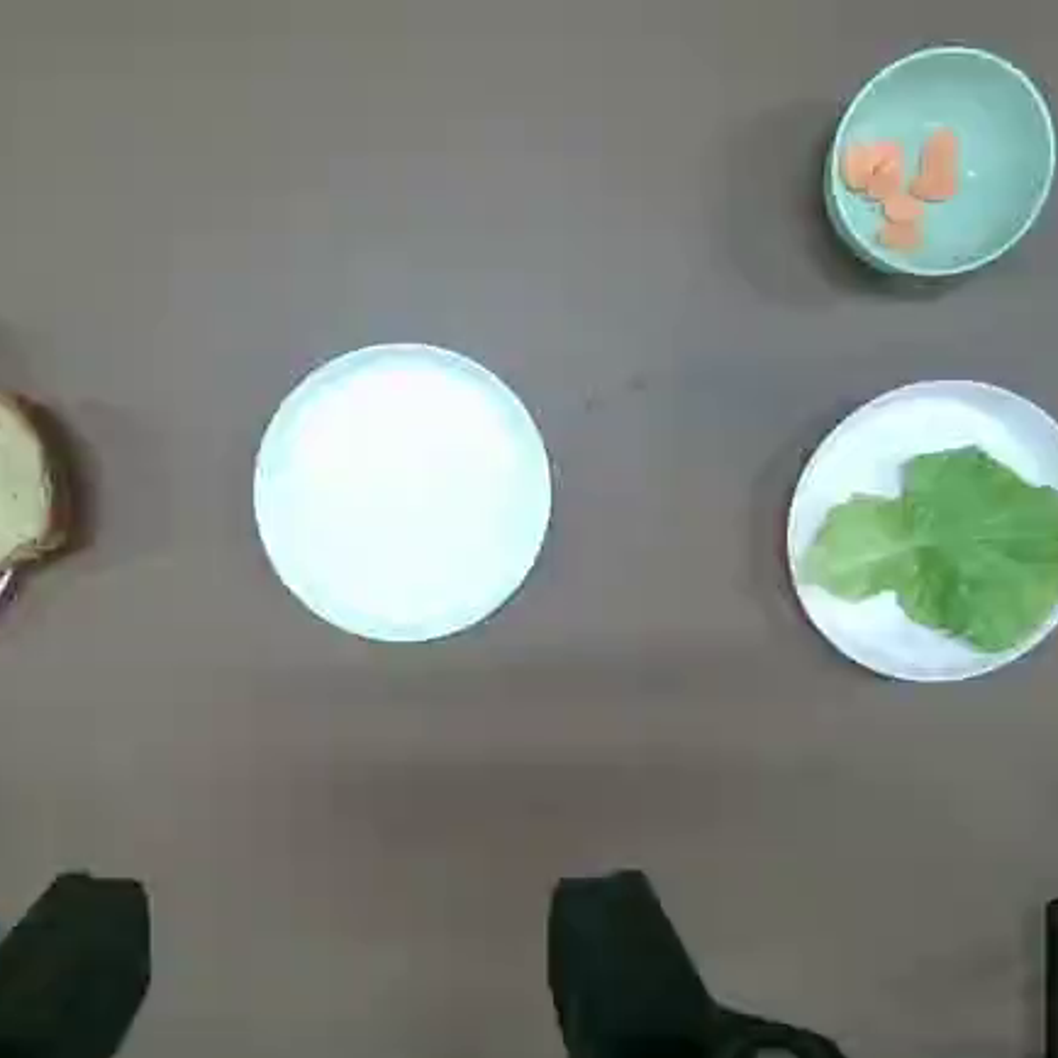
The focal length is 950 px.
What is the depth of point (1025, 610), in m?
0.582
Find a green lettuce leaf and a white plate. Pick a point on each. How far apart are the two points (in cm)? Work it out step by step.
Green lettuce leaf: pixel (961, 547), depth ≈ 58.1 cm
White plate: pixel (930, 415), depth ≈ 57.6 cm
Gap in the image plane ≈ 8.4 cm
Depth gap = 58.1 - 57.6 = 0.5 cm
Distance = √(gap in the image plane² + depth gap²) = √(8.4² + 0.5²) = 8.4 cm
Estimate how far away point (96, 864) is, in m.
0.649
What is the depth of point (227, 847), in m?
0.643
